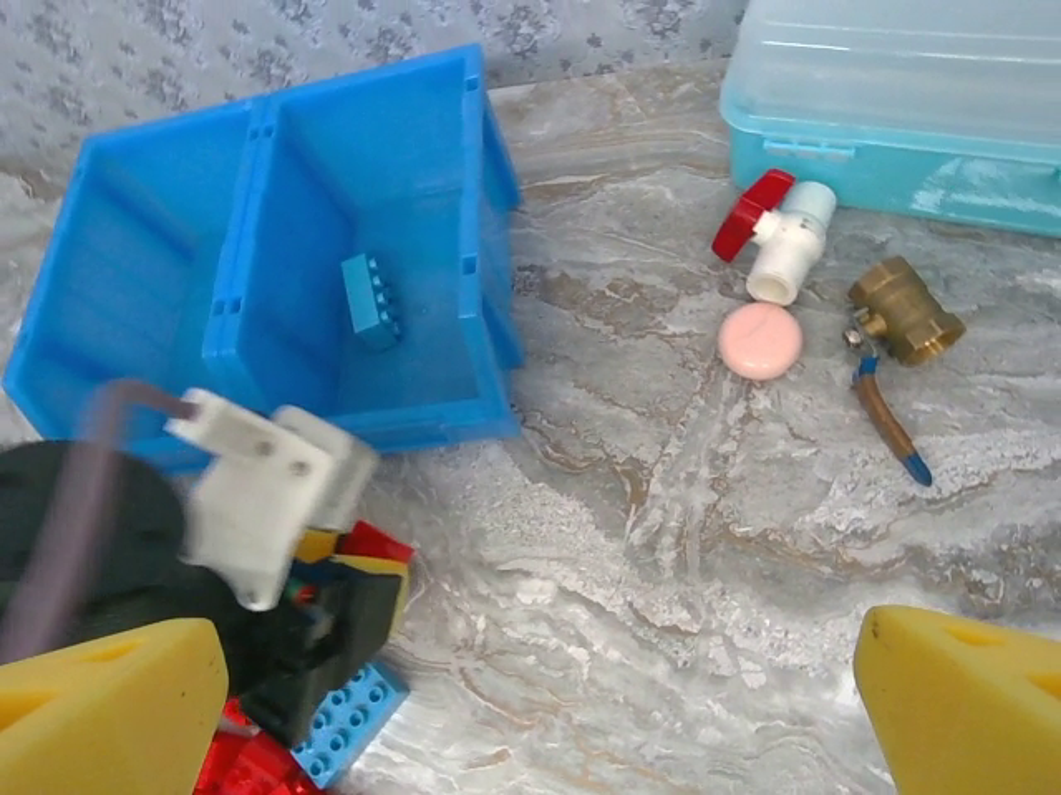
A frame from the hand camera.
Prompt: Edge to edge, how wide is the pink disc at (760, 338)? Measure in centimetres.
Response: 4.9 centimetres wide.

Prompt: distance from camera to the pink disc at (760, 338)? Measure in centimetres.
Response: It's 38.8 centimetres away.

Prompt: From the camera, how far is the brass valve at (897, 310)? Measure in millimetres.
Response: It's roughly 363 millimetres from the lens.

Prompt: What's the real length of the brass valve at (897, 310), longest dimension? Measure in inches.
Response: 2.4 inches.

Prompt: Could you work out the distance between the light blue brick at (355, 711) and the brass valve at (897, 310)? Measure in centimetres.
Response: 37.6 centimetres

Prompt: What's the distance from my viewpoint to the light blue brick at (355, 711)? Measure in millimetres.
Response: Roughly 354 millimetres.

